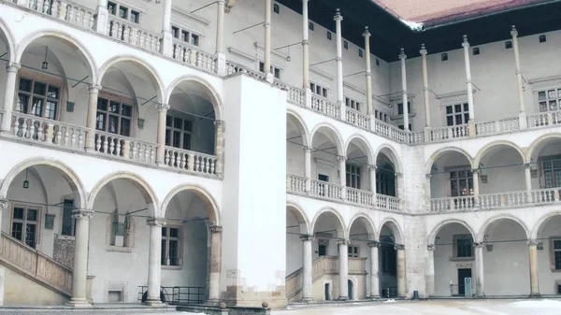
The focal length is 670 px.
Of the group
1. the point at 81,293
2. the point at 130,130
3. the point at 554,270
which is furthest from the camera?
the point at 554,270

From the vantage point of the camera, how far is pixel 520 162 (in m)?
28.8

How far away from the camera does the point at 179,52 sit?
760 inches

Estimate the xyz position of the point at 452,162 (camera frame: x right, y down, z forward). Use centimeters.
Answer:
(781, 21, 3055)

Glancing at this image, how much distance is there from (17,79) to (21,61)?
20.4 inches

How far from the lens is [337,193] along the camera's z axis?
24891mm

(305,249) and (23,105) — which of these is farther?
(305,249)

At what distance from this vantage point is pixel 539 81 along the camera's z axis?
1134 inches

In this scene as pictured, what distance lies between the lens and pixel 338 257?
2475 cm

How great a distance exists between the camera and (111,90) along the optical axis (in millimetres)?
19594

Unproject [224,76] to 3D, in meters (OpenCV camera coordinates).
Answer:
(-1.70, -2.48, 20.45)

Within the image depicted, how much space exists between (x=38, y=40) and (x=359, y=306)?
13248mm

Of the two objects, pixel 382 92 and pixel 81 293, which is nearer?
pixel 81 293

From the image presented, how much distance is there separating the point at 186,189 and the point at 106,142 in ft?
9.34

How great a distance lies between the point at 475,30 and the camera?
96.0ft

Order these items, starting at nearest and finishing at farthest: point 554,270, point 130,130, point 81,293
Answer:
point 81,293, point 130,130, point 554,270

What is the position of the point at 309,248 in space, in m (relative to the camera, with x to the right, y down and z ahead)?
(0.97, 3.10, 22.92)

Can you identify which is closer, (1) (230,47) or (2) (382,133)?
(1) (230,47)

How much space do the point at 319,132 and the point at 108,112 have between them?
8.80m

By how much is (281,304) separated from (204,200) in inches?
152

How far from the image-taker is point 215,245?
760 inches

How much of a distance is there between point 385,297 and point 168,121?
1277 centimetres

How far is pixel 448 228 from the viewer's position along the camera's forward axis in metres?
30.4
